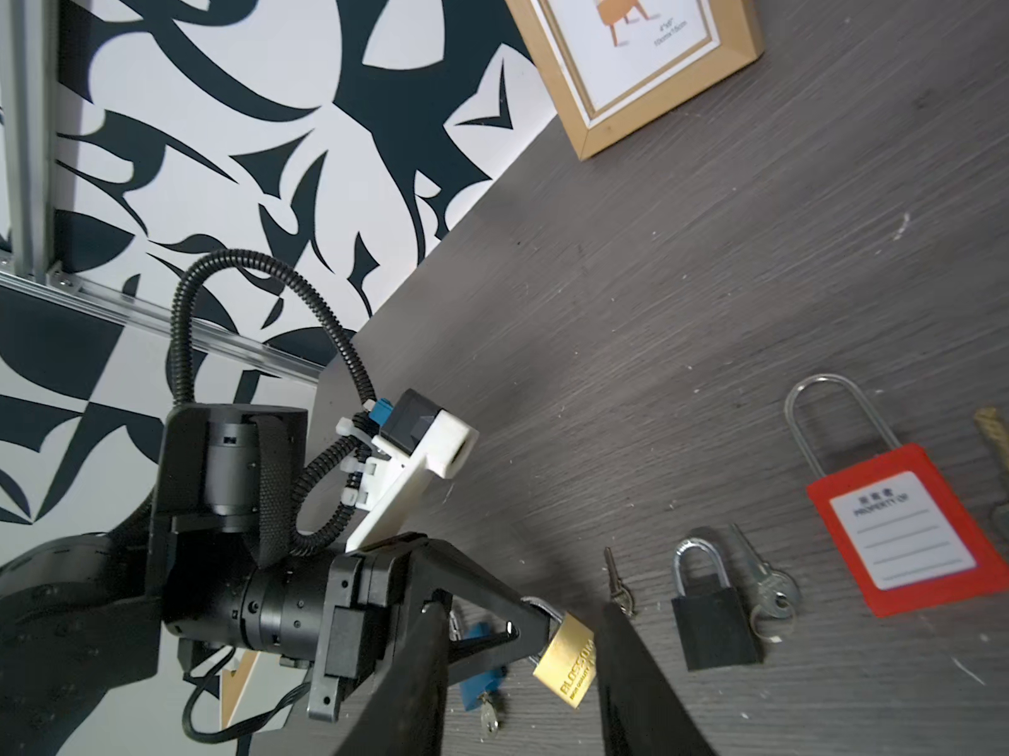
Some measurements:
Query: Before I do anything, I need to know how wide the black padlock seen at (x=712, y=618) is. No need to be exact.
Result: roughly 3 centimeters
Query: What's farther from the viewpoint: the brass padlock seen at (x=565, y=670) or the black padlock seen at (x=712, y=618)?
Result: the brass padlock
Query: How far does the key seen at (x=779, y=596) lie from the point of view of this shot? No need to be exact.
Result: roughly 18 centimeters
